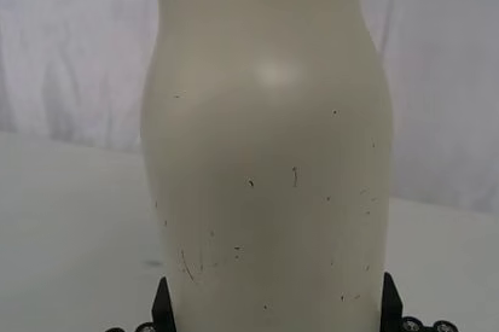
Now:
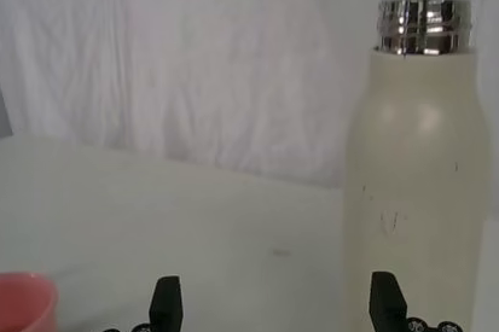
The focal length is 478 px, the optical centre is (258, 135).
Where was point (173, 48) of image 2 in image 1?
[45, 2]
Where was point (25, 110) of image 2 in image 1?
out of view
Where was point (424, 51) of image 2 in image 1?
moved
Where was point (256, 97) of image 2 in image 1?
[147, 59]
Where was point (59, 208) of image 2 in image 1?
out of view
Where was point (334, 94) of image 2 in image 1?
hidden
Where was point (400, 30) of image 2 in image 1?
moved
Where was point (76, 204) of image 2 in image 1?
out of view
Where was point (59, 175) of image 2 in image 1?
out of view
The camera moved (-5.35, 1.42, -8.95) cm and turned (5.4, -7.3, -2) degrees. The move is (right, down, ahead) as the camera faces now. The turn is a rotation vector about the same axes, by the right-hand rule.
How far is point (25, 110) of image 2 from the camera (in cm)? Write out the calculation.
Match in image 1: out of view, so can't triangulate
Depth ≈ 93.0 cm
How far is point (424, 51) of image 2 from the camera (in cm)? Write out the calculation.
Match in image 1: it moved, so can't triangulate
Depth ≈ 20.0 cm
